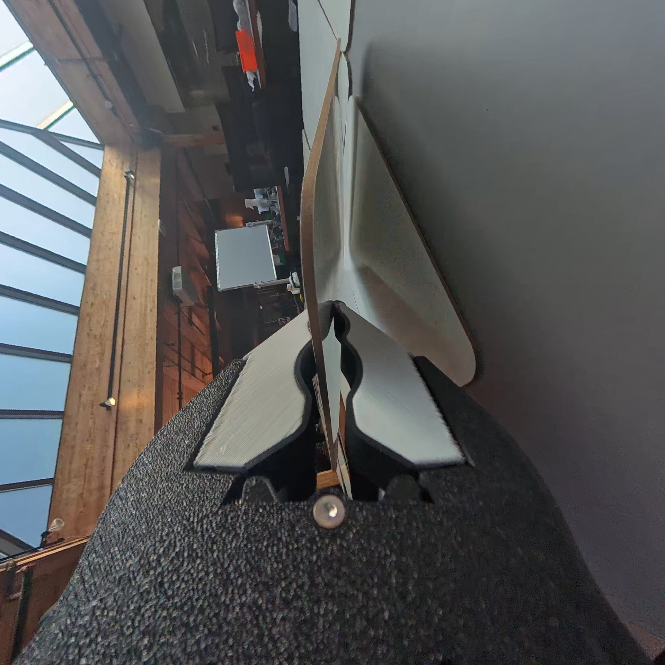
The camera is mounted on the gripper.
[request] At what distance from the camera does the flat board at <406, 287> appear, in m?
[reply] Somewhere near 0.248 meters.
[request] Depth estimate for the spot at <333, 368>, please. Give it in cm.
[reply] 15.0 centimeters, roughly.
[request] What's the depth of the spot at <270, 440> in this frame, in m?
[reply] The spot at <270, 440> sits about 0.068 meters away.
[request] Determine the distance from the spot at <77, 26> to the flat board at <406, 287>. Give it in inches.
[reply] About 307.6 inches.
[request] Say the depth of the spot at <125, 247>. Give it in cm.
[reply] About 496.5 centimeters from the camera.
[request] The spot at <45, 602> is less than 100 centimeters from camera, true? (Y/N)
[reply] N
